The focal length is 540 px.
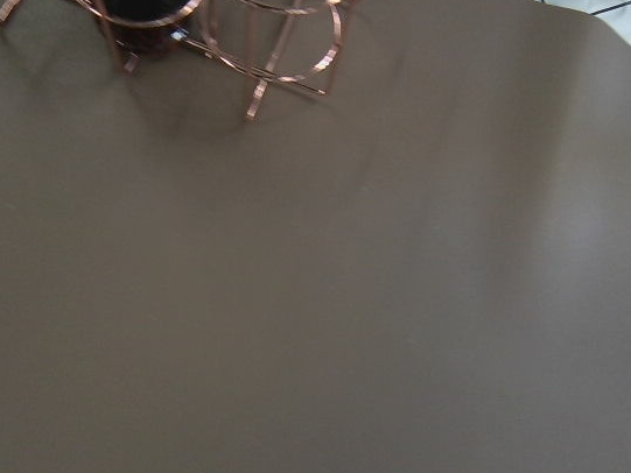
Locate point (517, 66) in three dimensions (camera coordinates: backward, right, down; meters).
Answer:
(-0.435, 0.161, -0.136)

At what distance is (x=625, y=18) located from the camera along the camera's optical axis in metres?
1.398

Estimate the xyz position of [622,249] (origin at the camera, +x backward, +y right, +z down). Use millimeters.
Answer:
(-406, 231, 10)

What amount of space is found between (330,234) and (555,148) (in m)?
0.197

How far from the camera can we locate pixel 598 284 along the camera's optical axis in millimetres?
394

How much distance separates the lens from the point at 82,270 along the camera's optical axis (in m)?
0.323

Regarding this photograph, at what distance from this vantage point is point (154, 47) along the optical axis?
1.201 ft

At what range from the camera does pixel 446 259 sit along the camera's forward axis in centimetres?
37.4

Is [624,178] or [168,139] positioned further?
[624,178]

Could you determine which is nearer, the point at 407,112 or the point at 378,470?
the point at 378,470

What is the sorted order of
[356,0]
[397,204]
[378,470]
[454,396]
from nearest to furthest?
[378,470] < [454,396] < [397,204] < [356,0]

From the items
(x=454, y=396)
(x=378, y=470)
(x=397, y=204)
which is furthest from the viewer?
(x=397, y=204)

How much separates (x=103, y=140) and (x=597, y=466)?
0.386 m

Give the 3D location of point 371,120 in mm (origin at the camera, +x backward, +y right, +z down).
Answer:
(-393, 40, -84)

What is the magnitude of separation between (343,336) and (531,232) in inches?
6.39

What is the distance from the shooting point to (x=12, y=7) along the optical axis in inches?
14.18

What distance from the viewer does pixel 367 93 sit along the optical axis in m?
0.398

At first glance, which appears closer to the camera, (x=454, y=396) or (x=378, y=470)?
(x=378, y=470)

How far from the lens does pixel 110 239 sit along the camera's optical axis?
332mm

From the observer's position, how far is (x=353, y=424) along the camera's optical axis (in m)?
0.329

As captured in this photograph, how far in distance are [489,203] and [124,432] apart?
0.933 ft

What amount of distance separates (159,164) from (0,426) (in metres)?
0.175

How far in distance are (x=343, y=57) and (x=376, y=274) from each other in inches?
6.46
